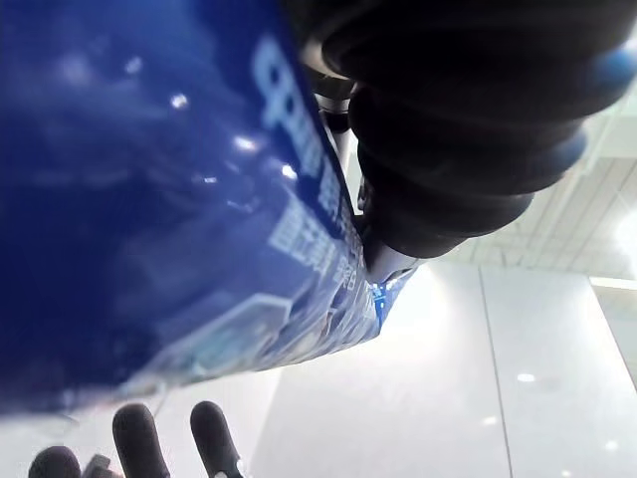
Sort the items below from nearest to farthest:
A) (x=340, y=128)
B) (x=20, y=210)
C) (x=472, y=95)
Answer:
(x=20, y=210)
(x=472, y=95)
(x=340, y=128)

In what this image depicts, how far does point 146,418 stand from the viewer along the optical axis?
143 mm

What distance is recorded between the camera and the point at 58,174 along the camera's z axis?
3.1 centimetres

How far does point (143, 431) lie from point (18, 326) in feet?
0.45

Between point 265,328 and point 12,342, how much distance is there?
4.1 cm

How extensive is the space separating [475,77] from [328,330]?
0.244 ft

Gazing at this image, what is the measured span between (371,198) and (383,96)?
29 mm

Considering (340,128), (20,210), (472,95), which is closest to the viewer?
(20,210)

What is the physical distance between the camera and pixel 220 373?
7.0 centimetres

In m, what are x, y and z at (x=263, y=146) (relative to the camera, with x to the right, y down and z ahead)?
(-0.009, -0.014, 0.041)

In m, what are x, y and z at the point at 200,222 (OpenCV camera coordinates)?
(-0.017, -0.004, 0.040)

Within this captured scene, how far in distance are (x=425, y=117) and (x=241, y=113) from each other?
43mm

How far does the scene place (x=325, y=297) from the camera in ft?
0.26

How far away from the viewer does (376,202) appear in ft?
0.28

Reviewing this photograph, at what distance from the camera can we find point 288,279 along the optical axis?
62mm

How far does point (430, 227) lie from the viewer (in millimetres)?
80

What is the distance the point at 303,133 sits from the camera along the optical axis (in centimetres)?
4.7

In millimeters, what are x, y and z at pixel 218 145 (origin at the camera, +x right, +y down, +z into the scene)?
(-14, -13, 37)

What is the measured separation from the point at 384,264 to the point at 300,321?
47mm

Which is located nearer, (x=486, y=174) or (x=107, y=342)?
(x=107, y=342)

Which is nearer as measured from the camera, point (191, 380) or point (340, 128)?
point (191, 380)

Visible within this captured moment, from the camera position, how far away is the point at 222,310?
0.05 meters

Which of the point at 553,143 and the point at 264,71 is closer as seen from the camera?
the point at 264,71
